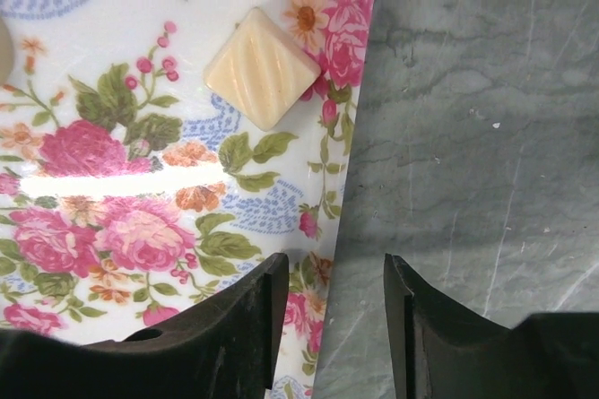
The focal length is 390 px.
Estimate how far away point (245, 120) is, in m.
0.128
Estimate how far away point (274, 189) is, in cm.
14.1
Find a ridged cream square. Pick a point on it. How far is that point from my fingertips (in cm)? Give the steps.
Where the fingertips would meet: pixel (336, 262), depth ~ 14.9 cm
Ridged cream square: pixel (262, 67), depth ~ 10.8 cm
Forward = object depth - fingertip depth = 10.8 - 14.9 = -4.1 cm
Right of the fingertips ~ -1.9 cm
Down from the fingertips ~ -5.9 cm
Distance = sqrt(forward**2 + right**2 + down**2) = sqrt((-4.1)**2 + (-1.9)**2 + (-5.9)**2) = 7.4 cm
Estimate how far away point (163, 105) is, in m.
0.123
